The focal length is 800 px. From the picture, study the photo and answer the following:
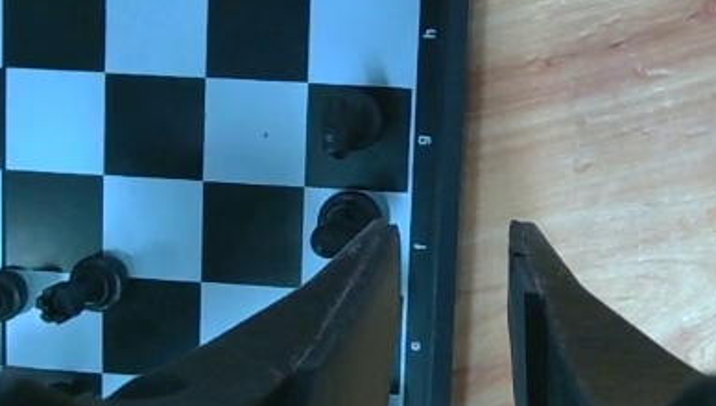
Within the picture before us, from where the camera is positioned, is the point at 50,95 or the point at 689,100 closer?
the point at 689,100

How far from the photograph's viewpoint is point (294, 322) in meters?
0.099

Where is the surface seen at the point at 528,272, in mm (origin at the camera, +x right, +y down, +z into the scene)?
(24, 10, 111)

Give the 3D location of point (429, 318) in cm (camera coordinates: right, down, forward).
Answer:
(2.3, 3.5, 24.6)

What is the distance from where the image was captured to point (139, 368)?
268 millimetres

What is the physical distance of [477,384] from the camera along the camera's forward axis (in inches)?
10.38

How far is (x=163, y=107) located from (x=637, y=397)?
0.680ft

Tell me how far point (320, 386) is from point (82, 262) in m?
0.195

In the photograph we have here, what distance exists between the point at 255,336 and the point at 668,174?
0.183 meters

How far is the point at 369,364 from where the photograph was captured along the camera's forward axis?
0.367 ft

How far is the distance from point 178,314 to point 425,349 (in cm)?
7.8

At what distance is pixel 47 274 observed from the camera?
0.881 ft

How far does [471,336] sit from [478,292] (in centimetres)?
1.5

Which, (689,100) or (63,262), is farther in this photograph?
(63,262)

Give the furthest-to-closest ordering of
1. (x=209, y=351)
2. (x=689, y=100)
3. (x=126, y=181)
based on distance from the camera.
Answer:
(x=126, y=181)
(x=689, y=100)
(x=209, y=351)

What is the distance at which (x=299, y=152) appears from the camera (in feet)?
0.806

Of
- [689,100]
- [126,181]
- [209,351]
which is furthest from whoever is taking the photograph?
[126,181]

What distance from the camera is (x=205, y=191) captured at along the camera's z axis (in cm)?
25.4

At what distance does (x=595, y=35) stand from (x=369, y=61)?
71 millimetres

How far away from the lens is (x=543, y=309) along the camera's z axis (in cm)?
9.7

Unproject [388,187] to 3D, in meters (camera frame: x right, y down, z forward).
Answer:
(0.010, -0.005, 0.242)

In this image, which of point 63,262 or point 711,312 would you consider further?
point 63,262

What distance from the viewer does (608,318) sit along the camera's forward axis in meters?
0.095
